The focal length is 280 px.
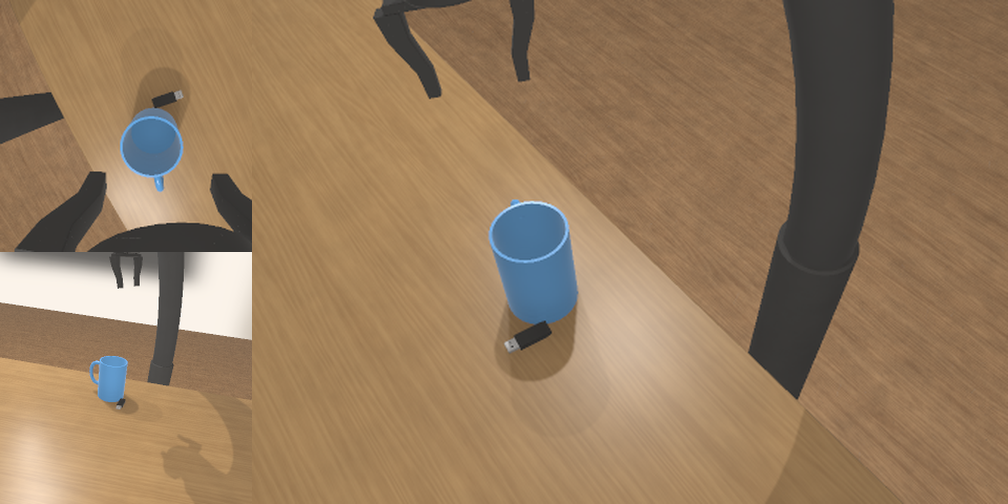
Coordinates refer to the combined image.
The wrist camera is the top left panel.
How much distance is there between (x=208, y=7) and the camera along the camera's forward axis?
39.7 centimetres

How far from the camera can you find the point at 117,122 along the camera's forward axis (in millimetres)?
443

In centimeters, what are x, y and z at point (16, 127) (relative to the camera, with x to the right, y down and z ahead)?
(-21.5, 0.2, 51.6)

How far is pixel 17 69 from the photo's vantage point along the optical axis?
128.7cm

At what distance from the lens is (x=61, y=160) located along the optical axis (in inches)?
52.46

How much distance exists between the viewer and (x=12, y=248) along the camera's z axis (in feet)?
4.822

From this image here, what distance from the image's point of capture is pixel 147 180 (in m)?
0.453

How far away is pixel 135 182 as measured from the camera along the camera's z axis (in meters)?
0.456

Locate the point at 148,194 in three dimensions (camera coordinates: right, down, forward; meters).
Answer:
(0.038, 0.116, 0.457)

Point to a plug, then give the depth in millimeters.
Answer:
(166, 98), 420 millimeters

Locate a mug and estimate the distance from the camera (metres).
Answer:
(152, 145), 0.439 metres

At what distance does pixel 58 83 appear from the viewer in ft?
1.461
